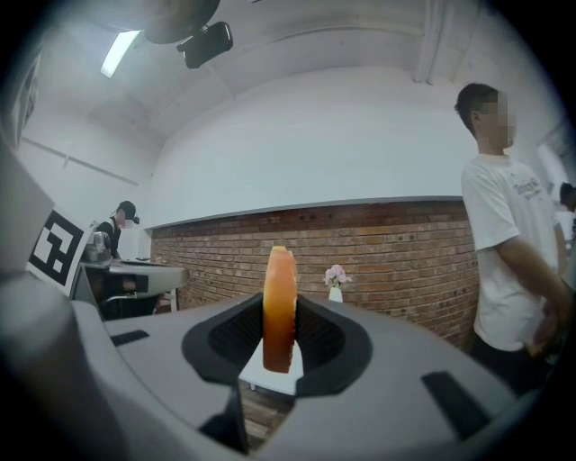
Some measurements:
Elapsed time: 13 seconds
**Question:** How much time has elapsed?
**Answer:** 13 seconds

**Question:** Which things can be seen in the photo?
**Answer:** There are black gripper fingers, an elongated object between them, a vase of flowers, a black and white marker, a brick wall, a ceiling light and some people.

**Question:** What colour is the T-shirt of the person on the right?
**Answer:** The T-shirt is white.

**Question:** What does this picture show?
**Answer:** A wide-angle view from a gripper holding an orange object in a room with a part-brick wall and people standing at the sides.

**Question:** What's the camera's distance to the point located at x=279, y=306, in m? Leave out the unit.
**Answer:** 0.097

